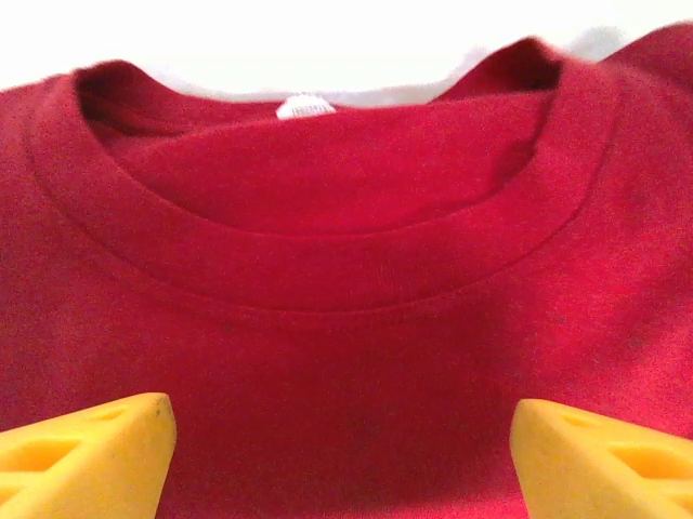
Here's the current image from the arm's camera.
Looking down the gripper's axis, the fingertips are behind the red t-shirt at x=344, y=287 by 0.05 meters.
